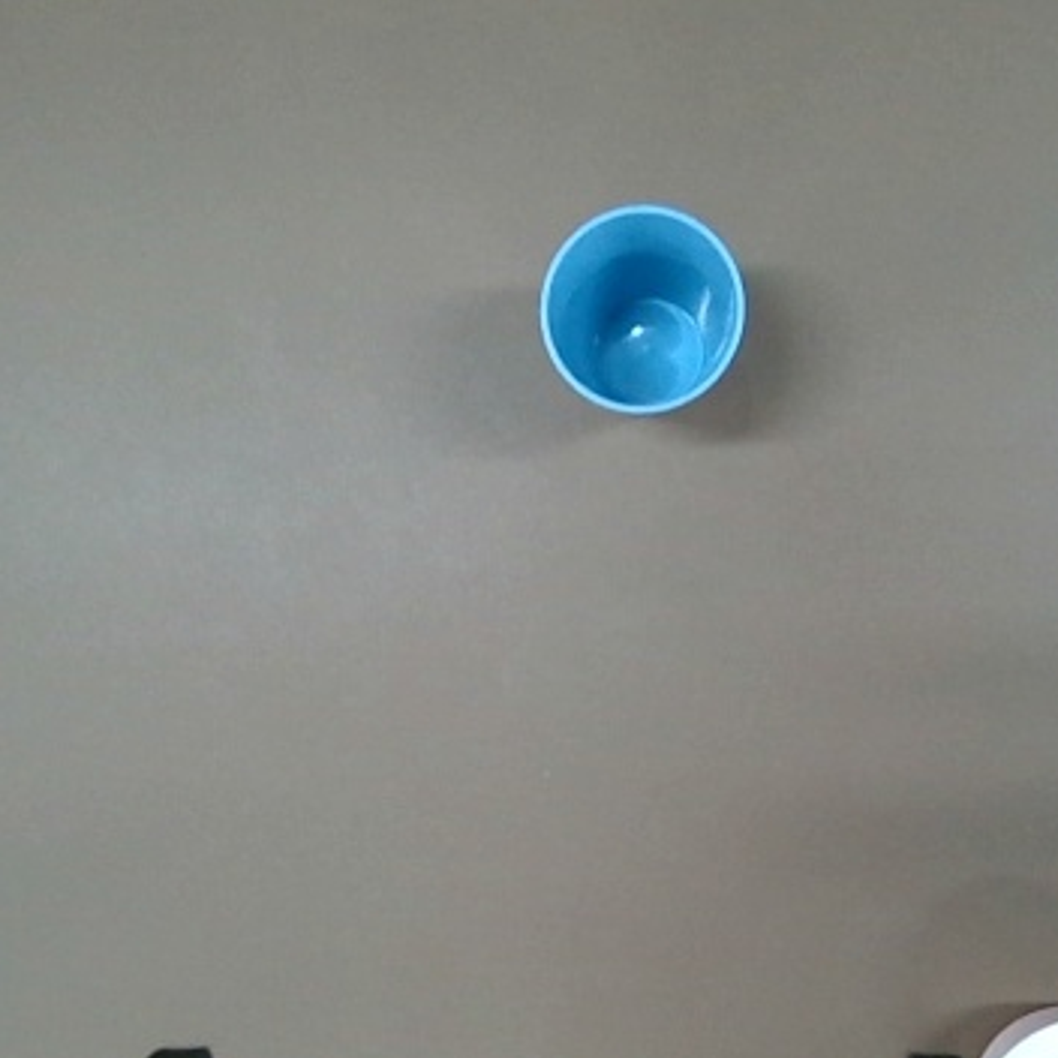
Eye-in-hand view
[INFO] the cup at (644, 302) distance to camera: 56.4cm
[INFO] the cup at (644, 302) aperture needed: 8.6cm
